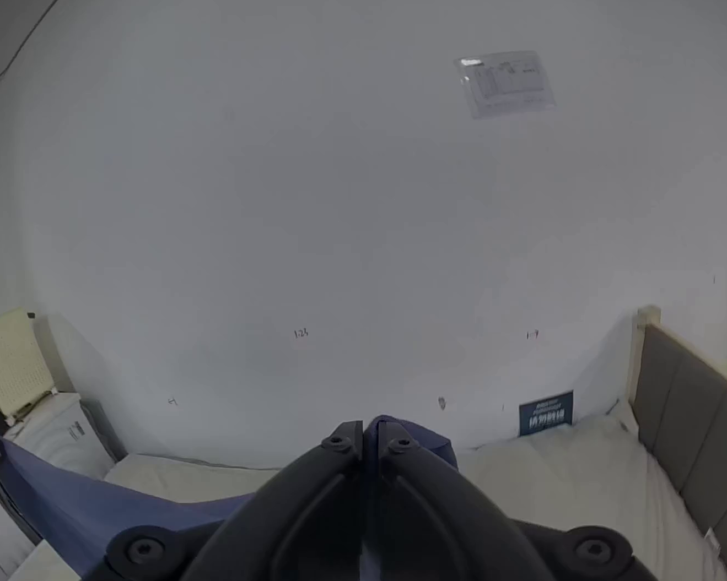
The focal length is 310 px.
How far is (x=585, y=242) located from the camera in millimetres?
651

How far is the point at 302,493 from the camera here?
0.07m

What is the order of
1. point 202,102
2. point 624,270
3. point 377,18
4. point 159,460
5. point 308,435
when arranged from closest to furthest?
point 377,18
point 624,270
point 202,102
point 308,435
point 159,460

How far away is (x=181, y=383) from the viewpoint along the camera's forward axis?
969mm

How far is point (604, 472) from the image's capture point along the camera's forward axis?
1.756 feet

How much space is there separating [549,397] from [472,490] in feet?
2.97

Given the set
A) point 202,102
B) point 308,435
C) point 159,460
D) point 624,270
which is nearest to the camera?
point 624,270

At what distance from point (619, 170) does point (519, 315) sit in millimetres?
474

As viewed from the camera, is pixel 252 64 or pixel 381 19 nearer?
pixel 381 19

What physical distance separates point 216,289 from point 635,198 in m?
1.19

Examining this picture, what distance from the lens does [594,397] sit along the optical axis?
0.74m

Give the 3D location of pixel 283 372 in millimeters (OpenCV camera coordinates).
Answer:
(-233, 239, 875)

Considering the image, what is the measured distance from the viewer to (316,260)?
77.4 centimetres

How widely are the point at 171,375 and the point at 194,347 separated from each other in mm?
199

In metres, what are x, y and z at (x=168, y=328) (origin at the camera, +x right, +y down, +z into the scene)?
(-0.652, 0.128, 0.918)

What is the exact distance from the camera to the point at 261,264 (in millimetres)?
802

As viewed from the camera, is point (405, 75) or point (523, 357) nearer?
point (405, 75)

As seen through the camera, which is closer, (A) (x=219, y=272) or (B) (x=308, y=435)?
(A) (x=219, y=272)

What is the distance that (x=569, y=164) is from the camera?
0.61 m

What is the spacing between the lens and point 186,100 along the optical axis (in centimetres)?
71.3

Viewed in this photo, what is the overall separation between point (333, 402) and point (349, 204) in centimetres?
55.5

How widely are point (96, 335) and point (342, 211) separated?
1.20m

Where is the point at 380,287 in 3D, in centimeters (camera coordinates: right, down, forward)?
(4.2, -0.7, 76.6)
